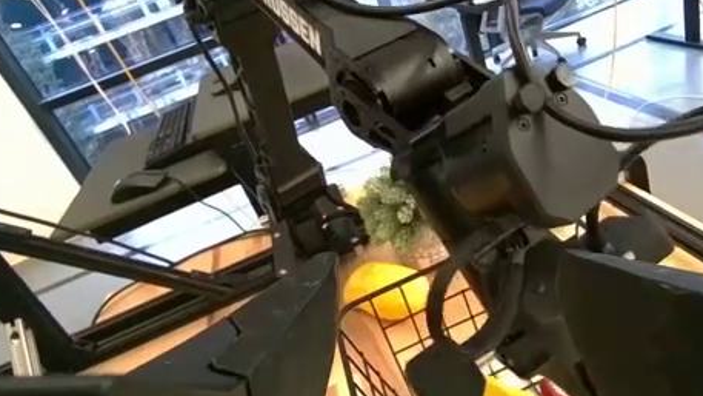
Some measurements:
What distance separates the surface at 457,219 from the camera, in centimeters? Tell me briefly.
The z-distance from the camera to the surface at 457,219 is 29.4 cm.
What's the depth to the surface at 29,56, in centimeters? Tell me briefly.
From where the picture was taken, the surface at 29,56 is about 344.9 cm away.
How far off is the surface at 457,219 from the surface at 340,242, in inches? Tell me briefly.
The Euclidean distance from the surface at 340,242 to the surface at 457,219 measures 16.2 in.
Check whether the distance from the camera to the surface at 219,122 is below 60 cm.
No.
